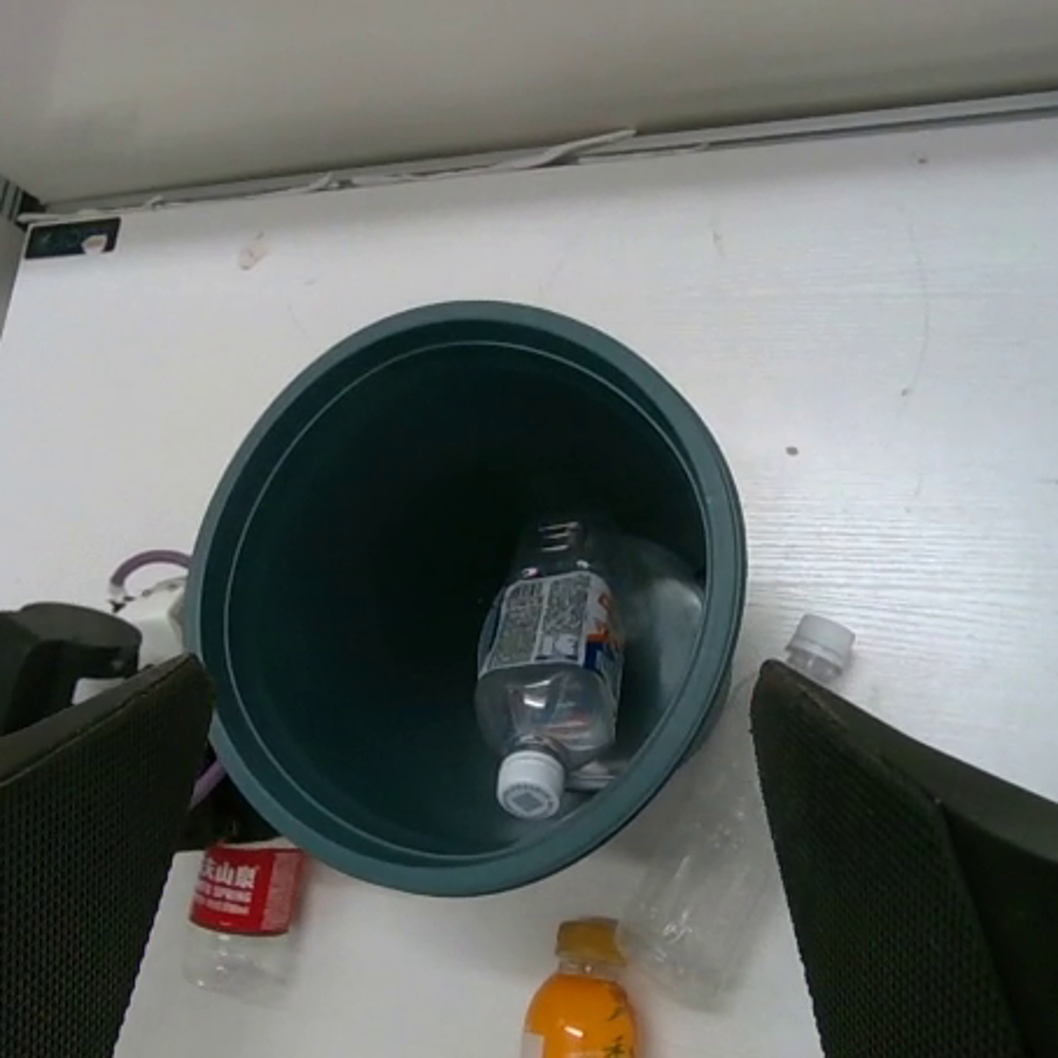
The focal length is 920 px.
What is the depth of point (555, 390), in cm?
39.5
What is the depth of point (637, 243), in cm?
62.3
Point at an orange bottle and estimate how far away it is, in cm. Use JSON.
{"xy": [579, 1054], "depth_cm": 46.4}
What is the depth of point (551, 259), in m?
0.64
